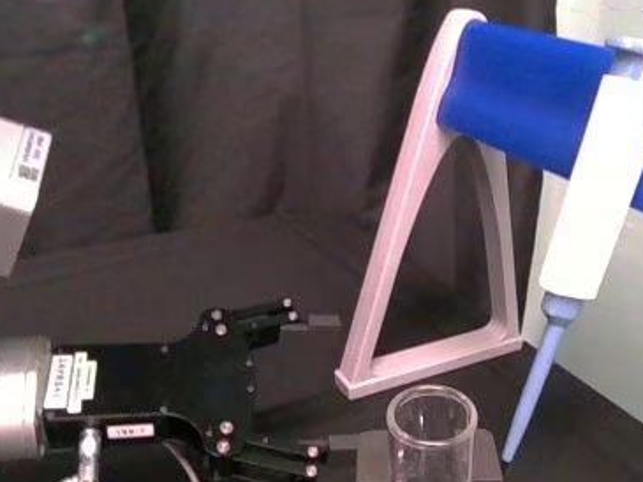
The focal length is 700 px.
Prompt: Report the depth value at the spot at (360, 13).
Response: 29.7 inches

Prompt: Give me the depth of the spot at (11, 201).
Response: 9.1 inches

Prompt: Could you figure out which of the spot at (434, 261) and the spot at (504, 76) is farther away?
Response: The spot at (434, 261)

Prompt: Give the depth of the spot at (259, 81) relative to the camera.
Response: 29.8 inches

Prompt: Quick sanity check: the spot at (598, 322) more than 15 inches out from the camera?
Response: Yes

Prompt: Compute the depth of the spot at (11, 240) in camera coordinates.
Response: 9.5 inches

